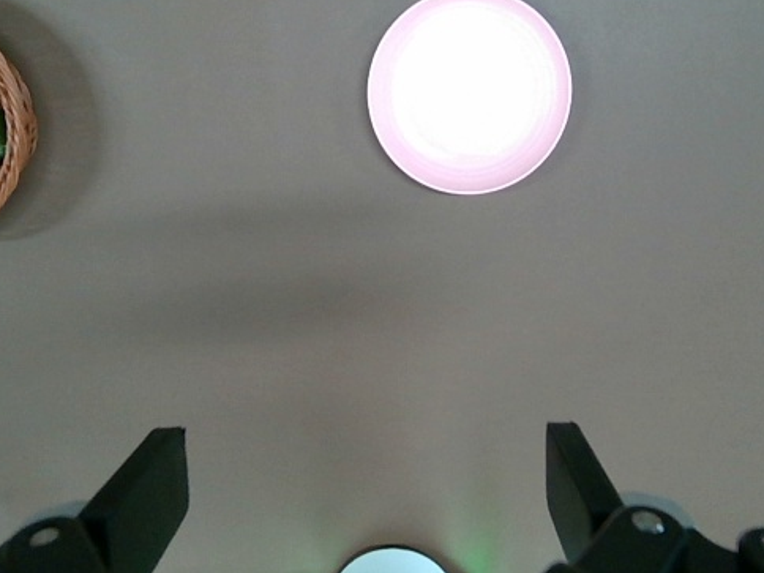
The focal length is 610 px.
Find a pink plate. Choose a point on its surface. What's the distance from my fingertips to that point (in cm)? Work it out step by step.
Where the fingertips would meet: pixel (367, 434), depth ≈ 16.4 cm
Pink plate: pixel (469, 74), depth ≈ 60.8 cm
Ahead = object depth - fingertip depth = 60.8 - 16.4 = 44.4 cm
Right of the fingertips ≈ 7.2 cm
Down from the fingertips ≈ -19.7 cm
Distance = sqrt(ahead^2 + right^2 + down^2) = sqrt(44.4^2 + 7.2^2 + (-19.7)^2) = 49.1 cm
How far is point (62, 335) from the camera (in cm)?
66.6
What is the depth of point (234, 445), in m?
0.690
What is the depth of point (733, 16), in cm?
60.3
